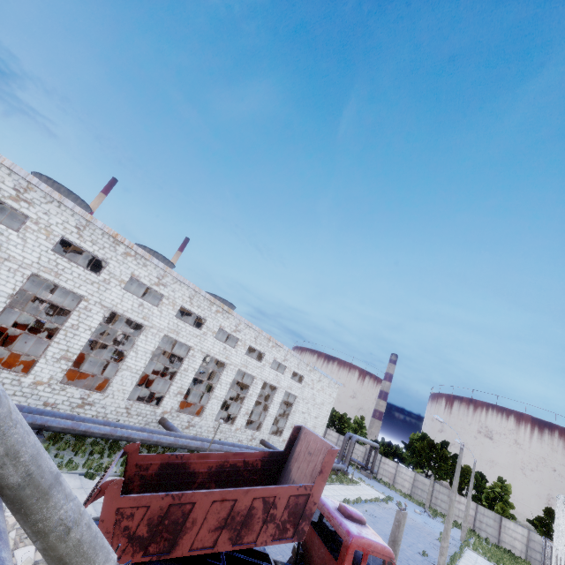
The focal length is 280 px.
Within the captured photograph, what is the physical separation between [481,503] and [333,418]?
1089 inches

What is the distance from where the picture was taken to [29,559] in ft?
22.5

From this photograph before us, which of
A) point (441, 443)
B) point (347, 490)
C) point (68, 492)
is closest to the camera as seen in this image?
point (68, 492)

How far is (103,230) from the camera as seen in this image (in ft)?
58.9

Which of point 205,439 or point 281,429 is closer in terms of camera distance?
point 205,439

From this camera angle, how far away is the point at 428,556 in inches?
887

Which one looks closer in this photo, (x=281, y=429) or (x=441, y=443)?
(x=281, y=429)

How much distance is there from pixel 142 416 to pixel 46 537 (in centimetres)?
2234

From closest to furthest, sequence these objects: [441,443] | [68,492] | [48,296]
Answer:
[68,492] → [48,296] → [441,443]

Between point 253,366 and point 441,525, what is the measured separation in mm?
32976

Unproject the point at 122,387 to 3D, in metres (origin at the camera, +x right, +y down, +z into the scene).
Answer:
(-11.26, 7.42, 19.86)

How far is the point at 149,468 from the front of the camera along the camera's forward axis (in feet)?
32.9

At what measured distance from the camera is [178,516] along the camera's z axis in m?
7.54

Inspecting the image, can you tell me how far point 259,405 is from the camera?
39344 mm

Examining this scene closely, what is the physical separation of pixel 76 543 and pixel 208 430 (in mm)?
26742

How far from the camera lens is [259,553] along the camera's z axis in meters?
9.80

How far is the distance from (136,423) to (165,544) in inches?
631

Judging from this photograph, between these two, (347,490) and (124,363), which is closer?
(124,363)

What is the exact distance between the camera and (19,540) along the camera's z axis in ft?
23.2

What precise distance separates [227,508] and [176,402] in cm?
1719

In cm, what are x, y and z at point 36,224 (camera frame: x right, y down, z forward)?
(-1357, -319, 1559)

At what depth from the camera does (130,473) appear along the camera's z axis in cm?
981

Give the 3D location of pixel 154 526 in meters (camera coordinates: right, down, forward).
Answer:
(-3.30, 6.31, 7.30)
